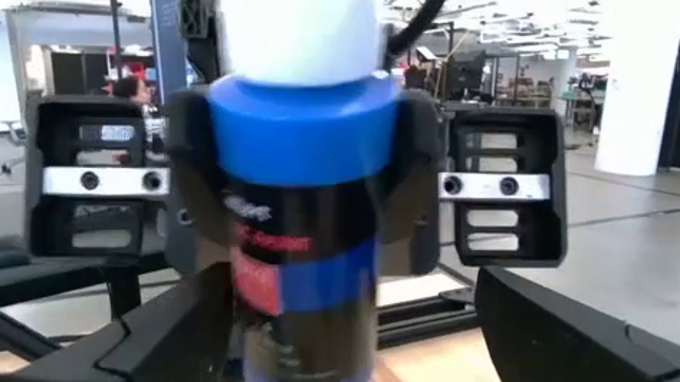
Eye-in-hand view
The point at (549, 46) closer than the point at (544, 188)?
No.
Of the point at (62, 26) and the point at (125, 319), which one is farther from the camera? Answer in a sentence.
Between the point at (125, 319) and the point at (62, 26), the more distant from the lens is the point at (62, 26).
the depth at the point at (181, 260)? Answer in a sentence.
Along the camera's viewing axis, the point at (181, 260) is 13.8cm out.
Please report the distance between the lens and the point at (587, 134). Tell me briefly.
The depth of the point at (587, 134) is 643.2cm.
